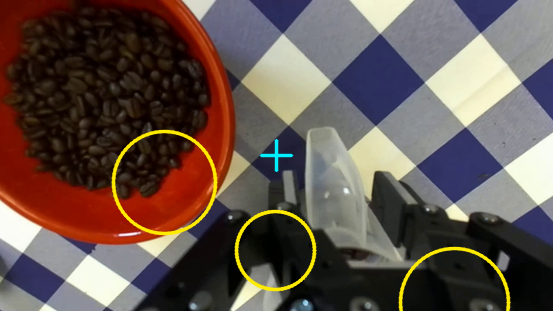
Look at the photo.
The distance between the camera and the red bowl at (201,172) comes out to 21 cm.
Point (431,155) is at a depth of 23 cm.
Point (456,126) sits 23 cm from the camera.
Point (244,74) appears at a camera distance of 22 cm.
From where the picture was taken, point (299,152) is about 24 cm away.
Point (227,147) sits 18 cm from the camera.
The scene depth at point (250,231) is 11 cm.
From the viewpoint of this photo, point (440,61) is 21 cm away.
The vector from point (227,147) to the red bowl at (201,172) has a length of 4 cm.
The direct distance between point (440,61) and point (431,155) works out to 7 cm.
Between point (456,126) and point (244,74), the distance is 15 cm.
